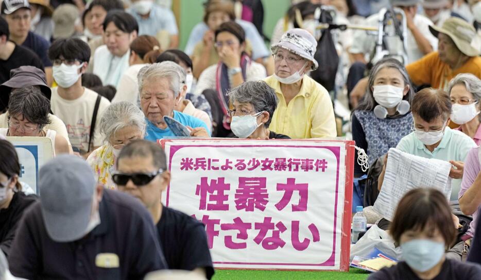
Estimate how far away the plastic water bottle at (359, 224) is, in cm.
1472.9
